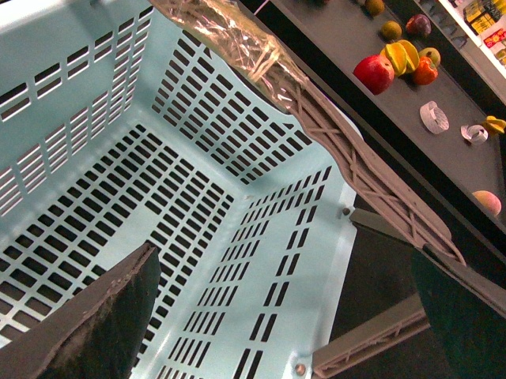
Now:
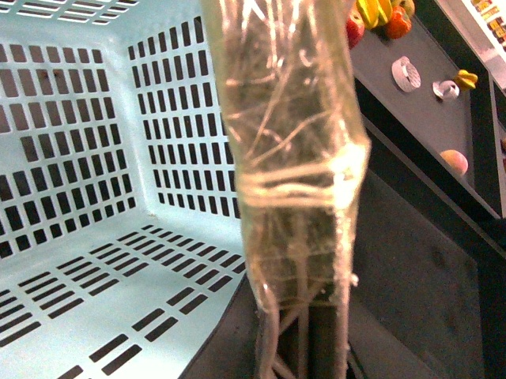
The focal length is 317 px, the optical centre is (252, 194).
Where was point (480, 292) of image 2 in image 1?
out of view
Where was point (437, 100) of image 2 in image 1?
[466, 143]
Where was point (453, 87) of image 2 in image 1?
[481, 131]
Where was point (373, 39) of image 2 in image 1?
[402, 85]
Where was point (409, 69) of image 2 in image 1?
[437, 113]
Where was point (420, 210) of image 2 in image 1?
hidden
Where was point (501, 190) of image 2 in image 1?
out of view
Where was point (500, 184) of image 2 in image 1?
out of view
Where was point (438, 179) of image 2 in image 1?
[471, 217]
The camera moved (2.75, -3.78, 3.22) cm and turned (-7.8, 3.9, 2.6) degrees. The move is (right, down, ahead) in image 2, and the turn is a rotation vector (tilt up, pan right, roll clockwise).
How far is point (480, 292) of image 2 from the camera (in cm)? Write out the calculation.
Match in image 1: out of view, so can't triangulate
Depth ≈ 85.1 cm
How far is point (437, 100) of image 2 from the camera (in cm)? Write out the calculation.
Match in image 1: (466, 143)
Lens distortion: small
Corrected for the turn = (466, 143) rotated by (7.8, -3.9, -2.6) degrees = (439, 91)
Parallax in y = 91 - 100 = -9 px, too small to triangulate
Depth ≈ 110.7 cm
